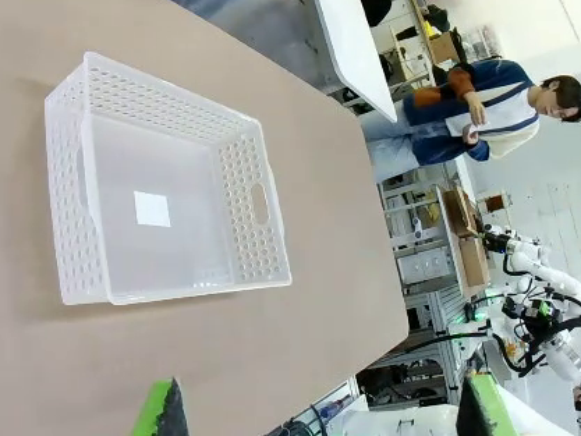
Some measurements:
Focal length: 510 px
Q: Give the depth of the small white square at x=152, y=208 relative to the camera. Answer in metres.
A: 0.527m
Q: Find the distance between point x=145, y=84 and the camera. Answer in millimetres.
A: 459mm
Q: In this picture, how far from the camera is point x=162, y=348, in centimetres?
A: 48.1cm
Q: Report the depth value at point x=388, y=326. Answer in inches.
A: 42.4in
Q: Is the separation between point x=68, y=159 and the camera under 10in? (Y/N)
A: N
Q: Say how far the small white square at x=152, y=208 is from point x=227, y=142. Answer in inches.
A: 6.3in
